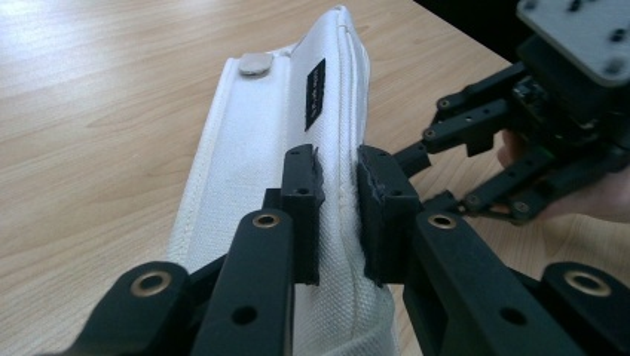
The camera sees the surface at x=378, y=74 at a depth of 33.8 cm.
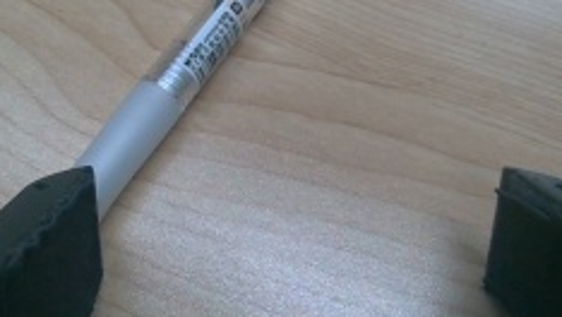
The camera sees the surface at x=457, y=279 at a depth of 10.5 cm.
